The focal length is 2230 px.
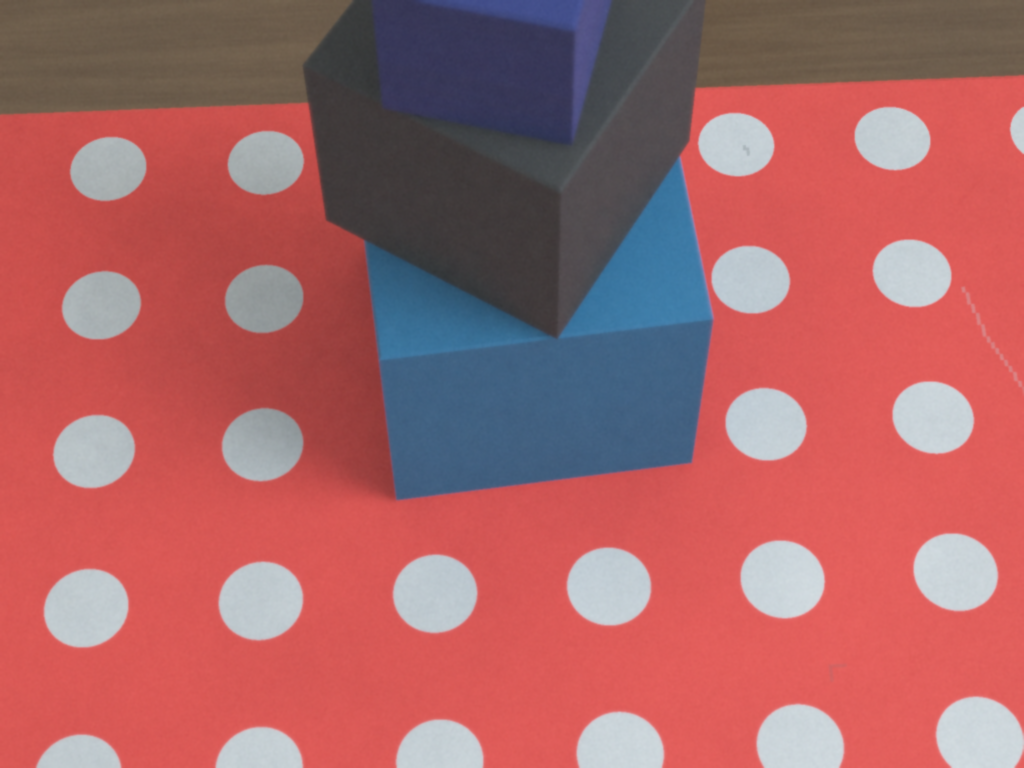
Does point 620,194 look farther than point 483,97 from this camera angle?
Yes

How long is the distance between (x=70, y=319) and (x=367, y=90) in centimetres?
12.0

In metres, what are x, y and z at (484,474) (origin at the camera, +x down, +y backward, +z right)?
(0.016, -0.407, -0.005)

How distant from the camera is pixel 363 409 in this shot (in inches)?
16.56

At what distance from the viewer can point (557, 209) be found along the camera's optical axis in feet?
1.080

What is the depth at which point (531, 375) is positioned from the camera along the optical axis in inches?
14.77

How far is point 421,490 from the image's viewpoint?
0.409 meters

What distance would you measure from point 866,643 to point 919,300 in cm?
7.2

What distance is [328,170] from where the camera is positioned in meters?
0.359

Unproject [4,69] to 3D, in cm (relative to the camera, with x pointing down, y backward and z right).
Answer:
(-19.8, -140.3, -31.9)

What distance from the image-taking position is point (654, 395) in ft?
1.272

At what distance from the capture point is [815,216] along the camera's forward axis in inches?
17.32

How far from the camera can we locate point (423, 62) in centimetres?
31.8

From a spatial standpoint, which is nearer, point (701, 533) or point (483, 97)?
point (483, 97)

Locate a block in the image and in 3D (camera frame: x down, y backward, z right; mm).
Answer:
[504,186], at (-29, -332, -1)

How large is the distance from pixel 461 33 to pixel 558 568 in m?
0.127

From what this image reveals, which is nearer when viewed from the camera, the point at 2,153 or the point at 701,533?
the point at 701,533
